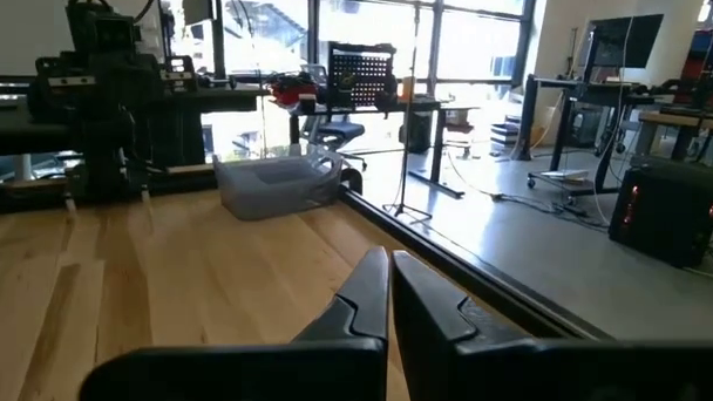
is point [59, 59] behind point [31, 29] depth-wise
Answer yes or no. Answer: No
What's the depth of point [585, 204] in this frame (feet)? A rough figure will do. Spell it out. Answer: Eleven feet
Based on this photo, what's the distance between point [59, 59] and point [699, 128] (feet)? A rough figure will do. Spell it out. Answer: Ten feet
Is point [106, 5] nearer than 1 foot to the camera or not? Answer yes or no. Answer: No
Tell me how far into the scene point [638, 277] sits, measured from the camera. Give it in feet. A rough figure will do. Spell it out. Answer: Seven feet
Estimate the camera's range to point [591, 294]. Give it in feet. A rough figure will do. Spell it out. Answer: Seven feet
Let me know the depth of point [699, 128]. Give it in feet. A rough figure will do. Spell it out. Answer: Seven feet
